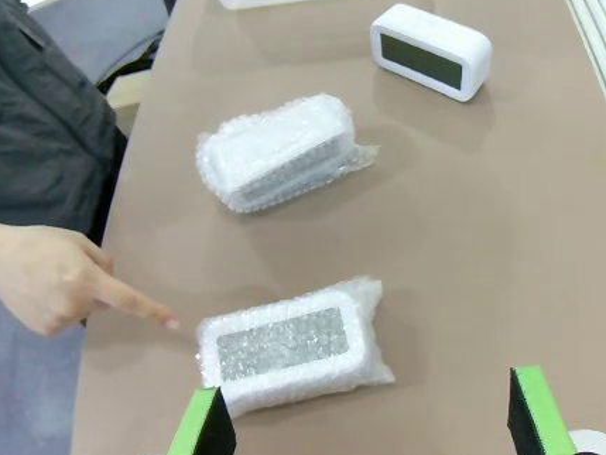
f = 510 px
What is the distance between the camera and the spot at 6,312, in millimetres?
1790 mm
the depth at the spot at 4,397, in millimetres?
1617 mm
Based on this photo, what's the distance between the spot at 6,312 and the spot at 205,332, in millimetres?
1759 mm
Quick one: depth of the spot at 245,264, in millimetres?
523 mm
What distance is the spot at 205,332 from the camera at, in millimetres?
437 mm
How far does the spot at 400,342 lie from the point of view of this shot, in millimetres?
450 mm
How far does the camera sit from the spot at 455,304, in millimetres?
454 mm
